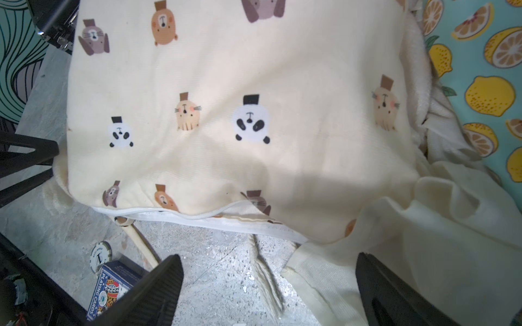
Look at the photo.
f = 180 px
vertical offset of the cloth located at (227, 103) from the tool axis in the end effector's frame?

Move the gripper 6.2 centimeters up.

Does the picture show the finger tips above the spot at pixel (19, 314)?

Yes.

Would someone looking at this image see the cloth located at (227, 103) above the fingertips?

Yes.

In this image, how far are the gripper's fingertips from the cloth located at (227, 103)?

The gap is 10.8 centimeters.

